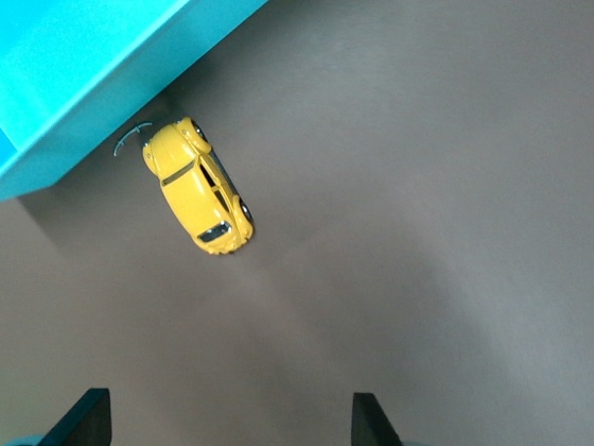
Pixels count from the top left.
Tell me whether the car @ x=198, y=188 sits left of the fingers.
yes
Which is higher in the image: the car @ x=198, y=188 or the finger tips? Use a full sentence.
In the image, the car @ x=198, y=188 appears higher than the finger tips.
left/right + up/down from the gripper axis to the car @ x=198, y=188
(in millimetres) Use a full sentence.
The alignment correction needed for the car @ x=198, y=188 in gripper coordinates is 32 mm left and 101 mm up.
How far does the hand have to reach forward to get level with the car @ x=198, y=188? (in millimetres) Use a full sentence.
Only counting the approach direction, the car @ x=198, y=188 is forward of the fingertip plane by 140 mm.
